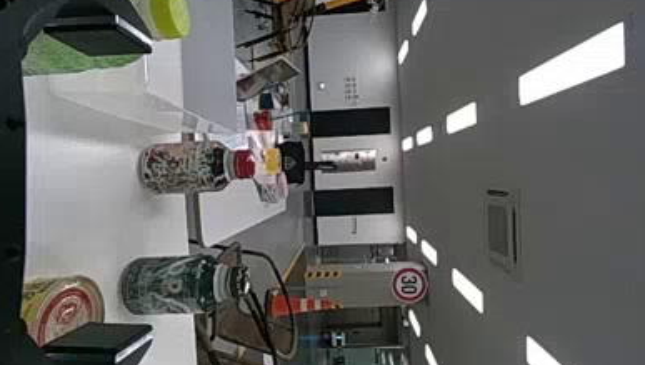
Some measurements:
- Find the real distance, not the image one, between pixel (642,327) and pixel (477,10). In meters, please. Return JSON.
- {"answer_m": 3.56}
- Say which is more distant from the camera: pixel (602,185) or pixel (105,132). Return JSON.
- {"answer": "pixel (602,185)"}
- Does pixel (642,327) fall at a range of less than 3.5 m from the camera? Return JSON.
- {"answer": true}
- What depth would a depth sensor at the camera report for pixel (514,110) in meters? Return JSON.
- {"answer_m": 3.36}
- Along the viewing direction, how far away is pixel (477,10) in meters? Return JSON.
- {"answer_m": 4.16}
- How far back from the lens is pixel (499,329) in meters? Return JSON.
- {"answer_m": 3.68}
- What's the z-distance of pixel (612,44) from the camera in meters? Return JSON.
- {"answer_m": 2.17}
